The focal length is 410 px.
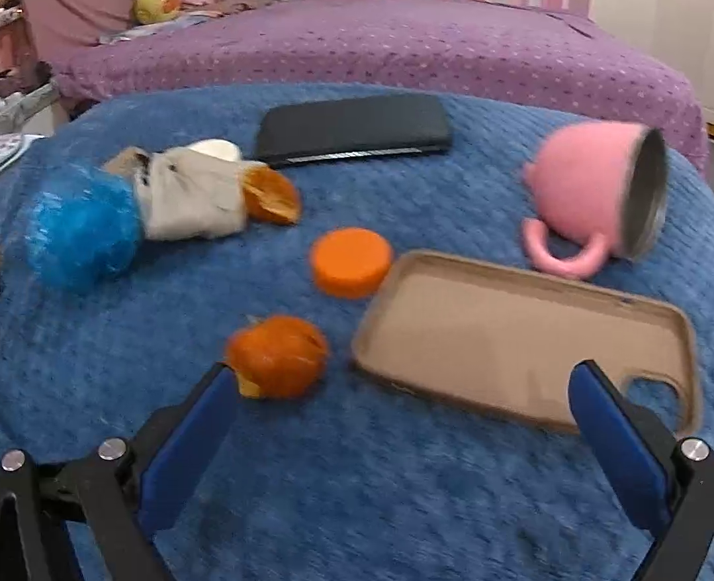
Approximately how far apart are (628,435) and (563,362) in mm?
88

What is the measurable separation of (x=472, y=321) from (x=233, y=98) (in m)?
0.352

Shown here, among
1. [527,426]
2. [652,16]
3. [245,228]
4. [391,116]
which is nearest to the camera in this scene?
[527,426]

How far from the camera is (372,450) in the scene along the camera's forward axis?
0.458 feet

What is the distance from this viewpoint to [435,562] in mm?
108

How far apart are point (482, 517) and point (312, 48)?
3.264ft

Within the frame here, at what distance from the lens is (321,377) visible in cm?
16.4

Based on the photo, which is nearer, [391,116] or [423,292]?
[423,292]

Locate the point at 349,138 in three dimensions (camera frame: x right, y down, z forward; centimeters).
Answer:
(-0.7, -11.3, 29.1)

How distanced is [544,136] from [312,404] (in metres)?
0.281

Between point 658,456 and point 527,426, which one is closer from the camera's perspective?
point 658,456

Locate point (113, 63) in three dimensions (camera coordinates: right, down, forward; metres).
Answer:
(-0.837, -0.708, 1.019)

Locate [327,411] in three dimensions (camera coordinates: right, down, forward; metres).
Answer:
(-0.012, 0.047, 0.153)

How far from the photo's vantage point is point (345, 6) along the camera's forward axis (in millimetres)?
1464

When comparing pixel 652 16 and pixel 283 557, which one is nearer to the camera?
pixel 283 557

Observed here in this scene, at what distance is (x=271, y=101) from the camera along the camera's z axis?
36.6 centimetres

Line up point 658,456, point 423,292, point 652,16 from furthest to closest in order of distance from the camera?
point 652,16
point 423,292
point 658,456

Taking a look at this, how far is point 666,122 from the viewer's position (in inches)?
26.62

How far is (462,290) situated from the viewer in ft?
0.619

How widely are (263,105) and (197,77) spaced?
79.9 centimetres

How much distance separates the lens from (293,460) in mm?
138

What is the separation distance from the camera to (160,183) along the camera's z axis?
227 mm

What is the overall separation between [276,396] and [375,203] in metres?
0.144
